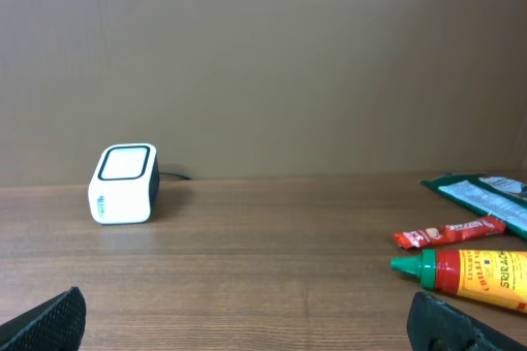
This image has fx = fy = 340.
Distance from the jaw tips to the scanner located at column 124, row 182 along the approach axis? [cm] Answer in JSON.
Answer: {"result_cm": 37.5}
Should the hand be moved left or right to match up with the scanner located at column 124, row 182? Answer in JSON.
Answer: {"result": "left"}
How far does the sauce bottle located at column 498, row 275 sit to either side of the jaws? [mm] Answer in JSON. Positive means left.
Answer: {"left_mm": -238}
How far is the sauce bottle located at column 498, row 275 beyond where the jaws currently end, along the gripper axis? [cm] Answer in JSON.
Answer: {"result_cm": 18.1}
